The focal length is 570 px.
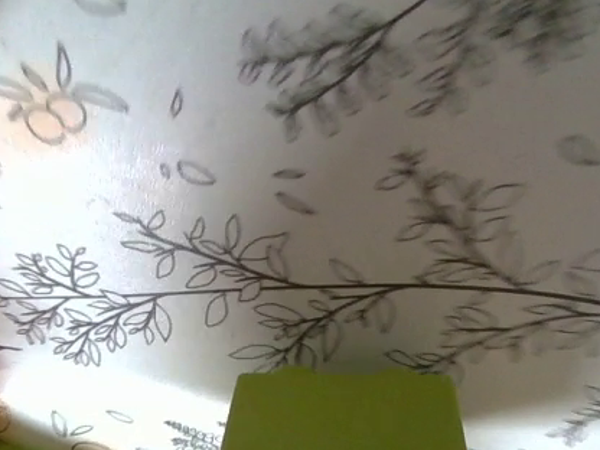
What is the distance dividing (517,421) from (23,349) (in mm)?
88

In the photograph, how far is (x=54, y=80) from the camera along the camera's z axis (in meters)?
0.074

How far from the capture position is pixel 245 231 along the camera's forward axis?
82mm

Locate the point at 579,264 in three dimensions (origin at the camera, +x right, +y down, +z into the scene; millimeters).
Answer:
(40, 6, 78)

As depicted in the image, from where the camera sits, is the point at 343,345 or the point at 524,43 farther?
the point at 343,345

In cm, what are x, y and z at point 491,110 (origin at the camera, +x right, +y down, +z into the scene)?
(2.3, -1.4, 6.9)

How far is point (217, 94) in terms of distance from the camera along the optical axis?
0.072 meters

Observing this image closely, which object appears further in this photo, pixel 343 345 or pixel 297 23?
pixel 343 345

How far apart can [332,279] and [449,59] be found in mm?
35

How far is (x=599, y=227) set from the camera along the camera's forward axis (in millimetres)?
75

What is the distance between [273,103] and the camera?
72mm

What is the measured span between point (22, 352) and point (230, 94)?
0.063 m

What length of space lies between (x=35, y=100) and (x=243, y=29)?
1.15 inches

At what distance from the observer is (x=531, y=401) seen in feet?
0.304

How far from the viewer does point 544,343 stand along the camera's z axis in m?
0.086

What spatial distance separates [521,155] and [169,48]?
45 millimetres

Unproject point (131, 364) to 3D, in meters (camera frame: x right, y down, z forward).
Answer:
(-0.029, 0.024, 0.099)

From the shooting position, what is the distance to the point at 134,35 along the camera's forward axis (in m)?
0.070

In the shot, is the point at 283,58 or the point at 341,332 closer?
the point at 283,58

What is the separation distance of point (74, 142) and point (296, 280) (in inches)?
1.42

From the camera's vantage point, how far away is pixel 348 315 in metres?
0.088
